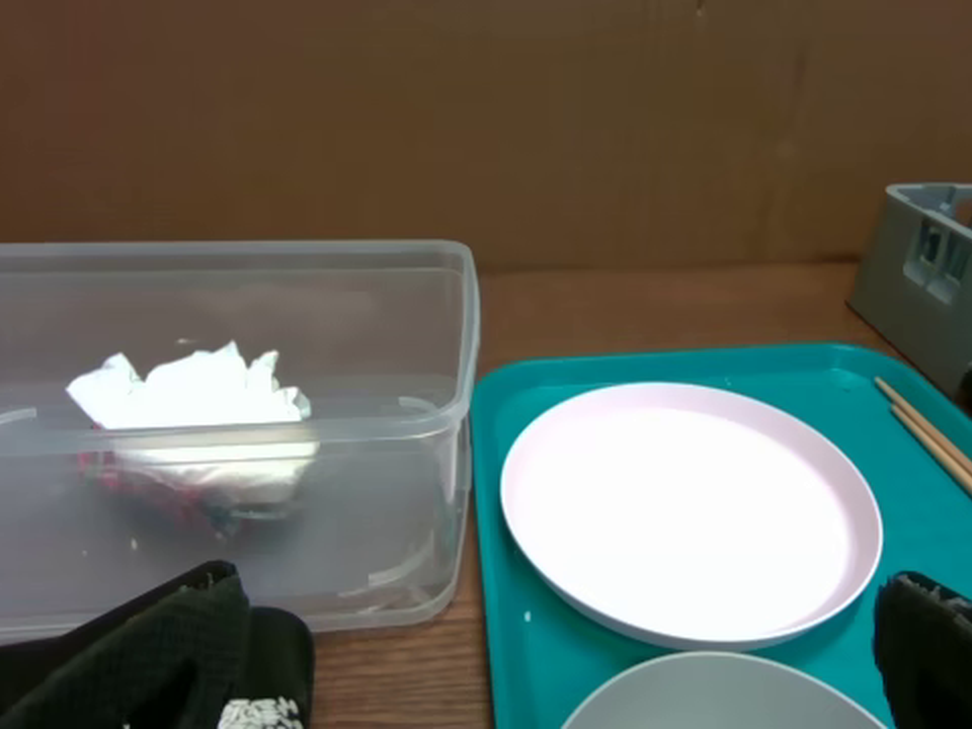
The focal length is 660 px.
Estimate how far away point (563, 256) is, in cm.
61.7
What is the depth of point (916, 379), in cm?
43.9
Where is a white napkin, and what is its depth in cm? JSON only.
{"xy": [201, 391], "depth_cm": 32.6}
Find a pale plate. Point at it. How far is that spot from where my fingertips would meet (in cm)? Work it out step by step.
Where the fingertips would meet: pixel (559, 598), depth ≈ 9.5 cm
Pale plate: pixel (691, 509), depth ≈ 34.1 cm
Forward = object depth - fingertip depth = 34.1 - 9.5 = 24.6 cm
Right of the fingertips ≈ 6.6 cm
Down from the fingertips ≈ 4.1 cm
Total distance = √(forward² + right² + down²) = √(24.6² + 6.6² + 4.1²) = 25.8 cm
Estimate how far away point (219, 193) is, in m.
0.545
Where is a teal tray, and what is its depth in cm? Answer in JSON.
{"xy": [555, 655], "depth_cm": 27.0}
